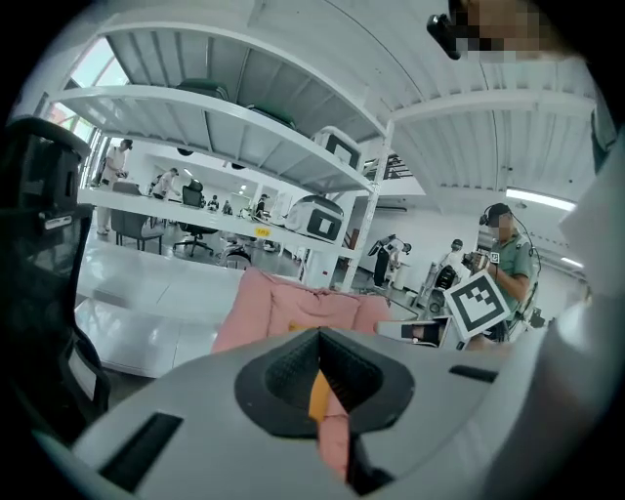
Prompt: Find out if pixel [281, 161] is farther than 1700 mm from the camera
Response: no

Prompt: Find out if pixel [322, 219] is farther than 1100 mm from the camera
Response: no

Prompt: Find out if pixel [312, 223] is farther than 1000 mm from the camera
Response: no

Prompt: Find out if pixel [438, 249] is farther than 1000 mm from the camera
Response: yes

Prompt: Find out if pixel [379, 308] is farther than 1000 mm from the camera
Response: no

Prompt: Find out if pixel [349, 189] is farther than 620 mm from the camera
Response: yes

